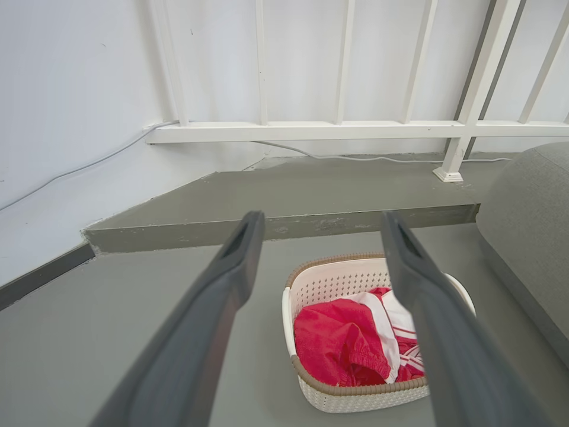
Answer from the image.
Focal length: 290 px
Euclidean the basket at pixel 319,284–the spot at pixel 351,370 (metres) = 0.150
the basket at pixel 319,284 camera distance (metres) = 0.543
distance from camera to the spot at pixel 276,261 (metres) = 0.713
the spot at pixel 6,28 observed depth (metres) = 0.451
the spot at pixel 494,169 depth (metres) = 0.949
